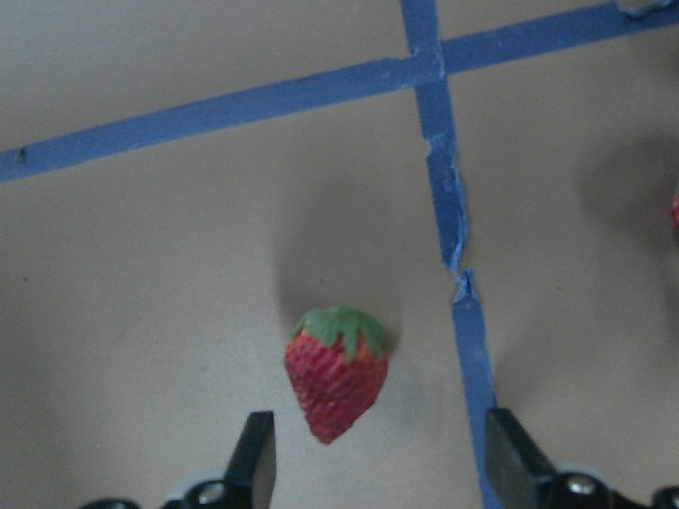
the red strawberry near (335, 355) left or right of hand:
left
